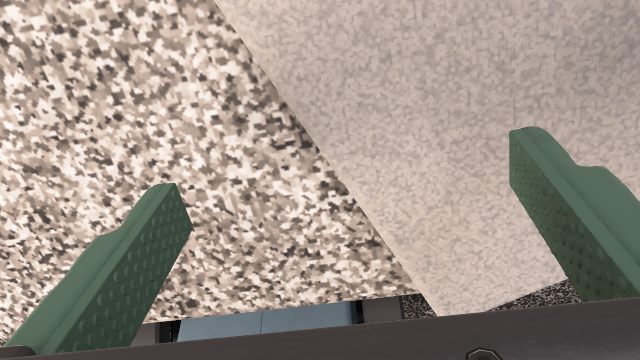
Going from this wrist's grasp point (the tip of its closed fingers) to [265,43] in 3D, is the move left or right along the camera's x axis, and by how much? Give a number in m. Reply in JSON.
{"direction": "left", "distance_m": 0.025}

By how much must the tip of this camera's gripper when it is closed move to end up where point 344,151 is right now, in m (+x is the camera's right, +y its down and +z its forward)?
(0.003, -0.012, 0.024)

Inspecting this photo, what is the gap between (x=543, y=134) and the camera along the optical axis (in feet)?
0.431

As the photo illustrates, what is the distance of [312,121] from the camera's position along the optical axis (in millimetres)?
172

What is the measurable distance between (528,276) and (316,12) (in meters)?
0.146

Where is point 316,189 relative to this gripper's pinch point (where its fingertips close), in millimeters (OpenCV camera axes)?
(-8, 3, 47)

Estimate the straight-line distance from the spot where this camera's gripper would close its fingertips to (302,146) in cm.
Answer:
4.3

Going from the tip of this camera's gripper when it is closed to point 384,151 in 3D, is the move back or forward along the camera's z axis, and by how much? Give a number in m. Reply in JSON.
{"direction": "forward", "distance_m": 0.023}

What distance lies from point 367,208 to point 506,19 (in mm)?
87

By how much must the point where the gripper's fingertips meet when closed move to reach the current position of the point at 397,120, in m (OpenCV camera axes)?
(0.023, -0.023, 0.017)

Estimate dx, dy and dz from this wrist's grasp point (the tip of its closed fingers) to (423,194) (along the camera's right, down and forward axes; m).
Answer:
(0.036, 0.005, 0.031)

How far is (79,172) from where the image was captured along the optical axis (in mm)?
202

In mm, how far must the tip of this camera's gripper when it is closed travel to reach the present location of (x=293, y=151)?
44

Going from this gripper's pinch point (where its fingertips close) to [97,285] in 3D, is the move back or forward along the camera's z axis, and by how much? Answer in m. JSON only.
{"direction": "back", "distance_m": 0.042}

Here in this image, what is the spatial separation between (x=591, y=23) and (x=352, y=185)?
0.101 metres

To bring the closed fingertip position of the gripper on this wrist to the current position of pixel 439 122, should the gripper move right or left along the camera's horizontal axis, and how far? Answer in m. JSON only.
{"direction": "right", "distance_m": 0.039}

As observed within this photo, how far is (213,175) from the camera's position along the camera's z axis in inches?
7.84

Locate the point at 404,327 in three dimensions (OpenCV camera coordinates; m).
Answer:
(0.012, 0.021, 0.063)

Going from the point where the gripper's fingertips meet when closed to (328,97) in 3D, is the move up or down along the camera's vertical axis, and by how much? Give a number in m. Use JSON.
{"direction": "up", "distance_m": 0.032}

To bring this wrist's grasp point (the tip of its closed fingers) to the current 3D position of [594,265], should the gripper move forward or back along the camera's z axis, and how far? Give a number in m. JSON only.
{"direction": "back", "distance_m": 0.060}
